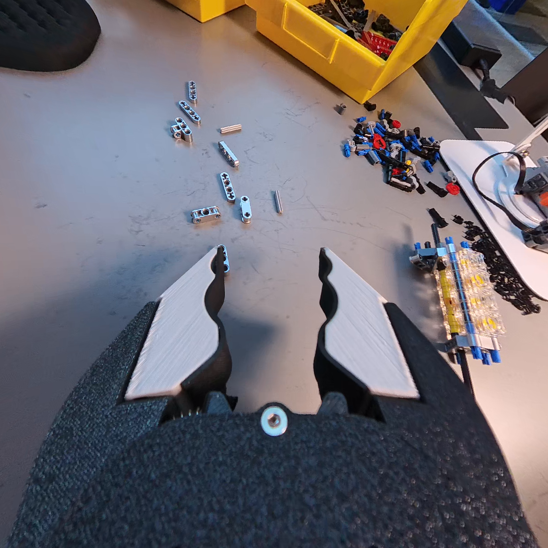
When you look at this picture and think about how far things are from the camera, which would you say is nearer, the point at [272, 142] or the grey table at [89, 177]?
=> The grey table at [89, 177].
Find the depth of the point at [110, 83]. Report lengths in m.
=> 0.23 m.
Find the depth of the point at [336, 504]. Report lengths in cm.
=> 4 cm.
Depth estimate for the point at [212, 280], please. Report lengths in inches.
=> 4 in.
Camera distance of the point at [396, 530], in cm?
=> 4 cm.
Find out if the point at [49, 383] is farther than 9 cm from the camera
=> Yes.
